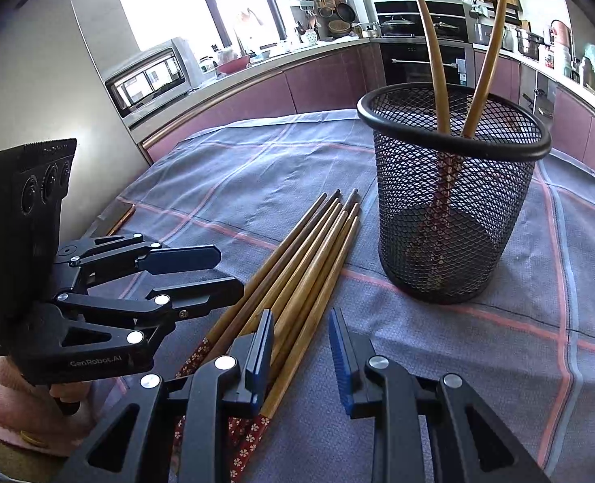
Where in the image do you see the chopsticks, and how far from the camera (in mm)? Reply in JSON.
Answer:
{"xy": [298, 283], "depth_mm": 151}

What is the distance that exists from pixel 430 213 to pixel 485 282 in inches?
2.56

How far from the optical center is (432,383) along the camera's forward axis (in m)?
0.066

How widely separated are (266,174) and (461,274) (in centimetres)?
21.0

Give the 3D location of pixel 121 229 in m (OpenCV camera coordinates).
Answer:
(-0.247, -0.020, 0.286)

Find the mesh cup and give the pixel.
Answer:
[452,202]

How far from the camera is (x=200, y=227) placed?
0.224m

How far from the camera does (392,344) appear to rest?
111mm

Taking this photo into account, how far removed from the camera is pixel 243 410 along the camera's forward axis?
59mm

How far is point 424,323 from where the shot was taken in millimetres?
112

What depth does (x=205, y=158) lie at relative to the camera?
1.129 feet

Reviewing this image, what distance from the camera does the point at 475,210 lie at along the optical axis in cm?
7.4

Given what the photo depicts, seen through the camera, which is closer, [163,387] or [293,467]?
[163,387]

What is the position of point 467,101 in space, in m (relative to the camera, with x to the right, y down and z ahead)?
(0.093, -0.079, 0.097)

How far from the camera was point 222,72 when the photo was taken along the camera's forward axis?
0.914 meters

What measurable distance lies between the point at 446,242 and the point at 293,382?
0.322ft

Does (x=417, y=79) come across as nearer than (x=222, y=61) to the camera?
No

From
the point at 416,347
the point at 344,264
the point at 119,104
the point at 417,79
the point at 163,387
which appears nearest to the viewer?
the point at 163,387

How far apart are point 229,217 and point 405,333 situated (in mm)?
174
